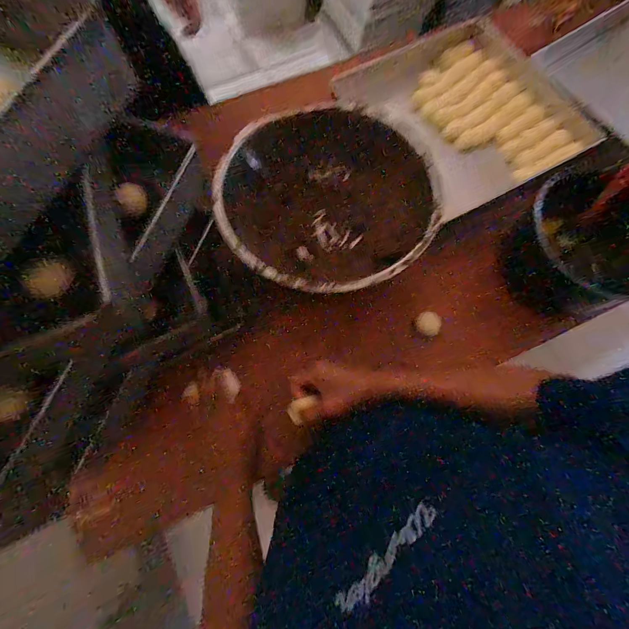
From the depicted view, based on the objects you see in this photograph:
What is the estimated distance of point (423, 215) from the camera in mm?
574

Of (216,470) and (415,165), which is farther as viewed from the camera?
(415,165)

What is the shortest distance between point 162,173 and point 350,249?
1.145 ft

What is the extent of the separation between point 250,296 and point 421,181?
356mm

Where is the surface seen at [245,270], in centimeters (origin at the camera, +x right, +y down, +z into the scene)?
(-11.2, -7.0, 52.2)

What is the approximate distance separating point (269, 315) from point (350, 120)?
1.255 feet

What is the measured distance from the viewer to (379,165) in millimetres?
598

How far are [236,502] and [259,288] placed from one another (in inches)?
11.98

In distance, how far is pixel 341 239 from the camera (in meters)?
0.647

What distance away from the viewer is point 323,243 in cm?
64.9

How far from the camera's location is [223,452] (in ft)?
1.391

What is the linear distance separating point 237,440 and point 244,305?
0.664ft

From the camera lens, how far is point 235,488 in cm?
41.7

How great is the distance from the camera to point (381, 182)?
606 millimetres

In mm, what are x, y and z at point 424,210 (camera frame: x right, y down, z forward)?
(194, -185, 571)

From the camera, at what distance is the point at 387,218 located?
0.614m

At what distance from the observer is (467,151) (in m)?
0.682

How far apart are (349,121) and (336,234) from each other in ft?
0.659

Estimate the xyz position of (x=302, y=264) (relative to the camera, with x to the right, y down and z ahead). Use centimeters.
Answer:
(-2.4, -9.7, 62.5)
